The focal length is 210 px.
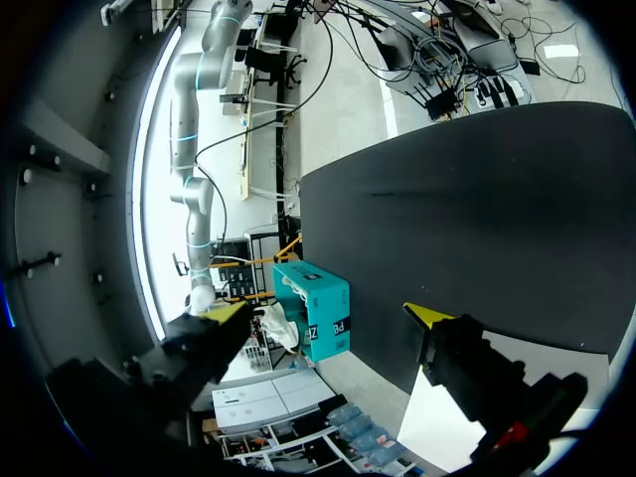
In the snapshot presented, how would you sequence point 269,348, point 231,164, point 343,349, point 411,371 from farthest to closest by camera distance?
1. point 269,348
2. point 231,164
3. point 343,349
4. point 411,371

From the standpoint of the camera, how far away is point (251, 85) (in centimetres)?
252.9

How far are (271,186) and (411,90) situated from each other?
2.863m

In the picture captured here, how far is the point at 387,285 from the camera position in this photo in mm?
530

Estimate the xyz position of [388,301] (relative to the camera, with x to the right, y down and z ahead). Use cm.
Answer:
(17.6, 18.4, 52.8)

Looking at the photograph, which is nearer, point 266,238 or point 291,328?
point 291,328

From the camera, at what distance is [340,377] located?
7.777 feet

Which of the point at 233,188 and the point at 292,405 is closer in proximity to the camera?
the point at 292,405

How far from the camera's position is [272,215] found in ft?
11.252

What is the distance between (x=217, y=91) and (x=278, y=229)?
282.9 cm

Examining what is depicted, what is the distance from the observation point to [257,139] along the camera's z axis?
3226 mm

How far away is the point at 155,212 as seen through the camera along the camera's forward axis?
8.087 feet

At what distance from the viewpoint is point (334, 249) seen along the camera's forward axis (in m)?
0.758

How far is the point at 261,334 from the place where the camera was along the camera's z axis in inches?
118.91

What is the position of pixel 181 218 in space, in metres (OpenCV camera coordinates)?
(-2.187, -0.241, 2.695)

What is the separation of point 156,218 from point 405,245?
343.9cm

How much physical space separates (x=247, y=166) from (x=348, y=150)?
1.541 metres

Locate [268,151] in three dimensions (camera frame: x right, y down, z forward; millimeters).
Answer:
(-934, -1420, 3339)

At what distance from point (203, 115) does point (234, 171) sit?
123.5cm

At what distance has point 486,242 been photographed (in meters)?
0.286

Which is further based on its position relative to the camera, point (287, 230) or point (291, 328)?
point (287, 230)

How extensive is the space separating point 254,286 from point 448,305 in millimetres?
2920

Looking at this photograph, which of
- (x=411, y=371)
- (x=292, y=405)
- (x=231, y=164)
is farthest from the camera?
(x=231, y=164)
